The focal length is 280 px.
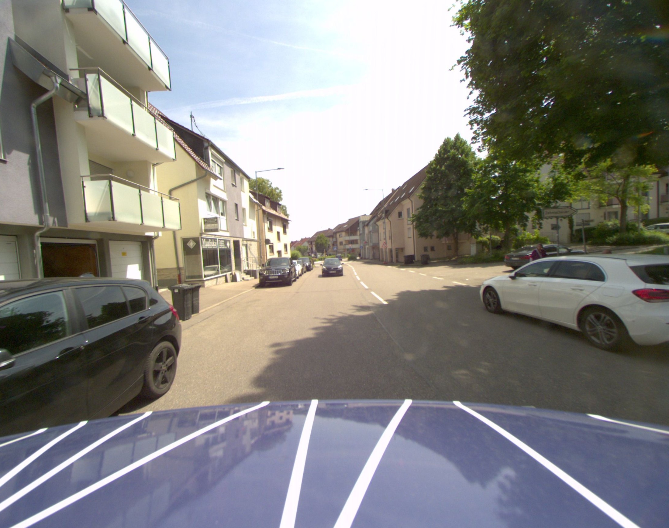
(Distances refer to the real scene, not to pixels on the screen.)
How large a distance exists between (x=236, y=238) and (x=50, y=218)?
518 inches

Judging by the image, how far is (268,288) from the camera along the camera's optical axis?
16.4 meters

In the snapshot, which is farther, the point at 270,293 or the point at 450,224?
the point at 450,224

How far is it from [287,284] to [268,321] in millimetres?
10624

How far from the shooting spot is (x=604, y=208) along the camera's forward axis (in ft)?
107

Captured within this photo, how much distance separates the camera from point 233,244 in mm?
20450

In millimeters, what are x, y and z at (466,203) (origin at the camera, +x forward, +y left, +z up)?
(26956, -12311, 5712)

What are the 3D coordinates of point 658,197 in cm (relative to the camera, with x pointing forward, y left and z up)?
(3318, -3557, 731)

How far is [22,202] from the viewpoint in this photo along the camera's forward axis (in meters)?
5.89

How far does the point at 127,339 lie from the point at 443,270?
23.0 m

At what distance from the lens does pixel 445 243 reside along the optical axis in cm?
3600

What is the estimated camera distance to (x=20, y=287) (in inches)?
242

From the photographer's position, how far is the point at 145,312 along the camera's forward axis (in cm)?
306

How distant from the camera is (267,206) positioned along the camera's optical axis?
106ft

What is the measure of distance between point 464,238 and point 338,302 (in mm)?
30125

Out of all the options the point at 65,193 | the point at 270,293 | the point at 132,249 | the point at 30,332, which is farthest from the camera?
the point at 270,293

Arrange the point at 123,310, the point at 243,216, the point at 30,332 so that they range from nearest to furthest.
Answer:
1. the point at 30,332
2. the point at 123,310
3. the point at 243,216

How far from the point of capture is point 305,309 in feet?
29.9

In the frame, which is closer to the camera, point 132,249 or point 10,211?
point 10,211

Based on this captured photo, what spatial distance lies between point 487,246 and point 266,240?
2593cm

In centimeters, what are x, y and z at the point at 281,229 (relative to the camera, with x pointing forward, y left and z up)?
(3652, 715, 454)

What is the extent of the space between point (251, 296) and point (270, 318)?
18.1ft

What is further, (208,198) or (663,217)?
(663,217)
